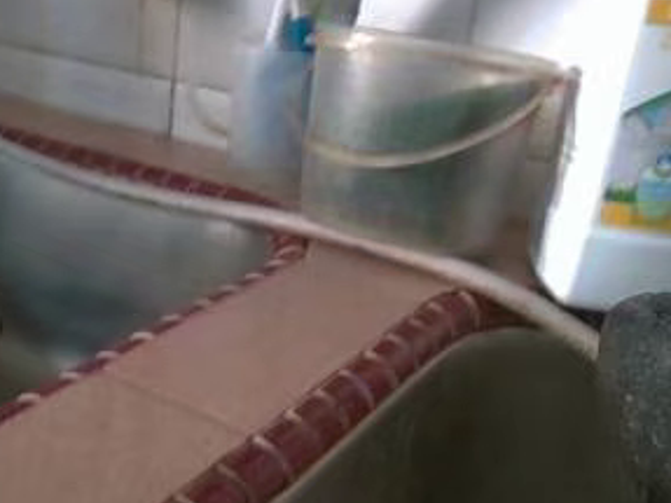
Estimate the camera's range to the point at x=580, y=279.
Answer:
40.4 centimetres
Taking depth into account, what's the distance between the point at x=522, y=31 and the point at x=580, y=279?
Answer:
15.5 centimetres
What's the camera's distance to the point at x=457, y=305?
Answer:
40.9 centimetres
